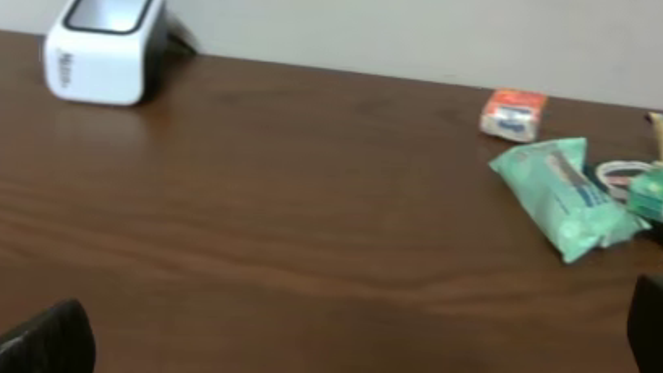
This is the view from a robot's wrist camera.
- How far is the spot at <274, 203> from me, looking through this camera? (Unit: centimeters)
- 39.7 cm
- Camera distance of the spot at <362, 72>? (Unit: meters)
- 0.610 m
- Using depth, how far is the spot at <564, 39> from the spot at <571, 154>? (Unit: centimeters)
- 21.2 cm
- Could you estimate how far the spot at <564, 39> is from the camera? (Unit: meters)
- 0.565 m
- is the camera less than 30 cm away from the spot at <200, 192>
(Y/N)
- N
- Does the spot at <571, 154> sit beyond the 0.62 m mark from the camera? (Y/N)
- N
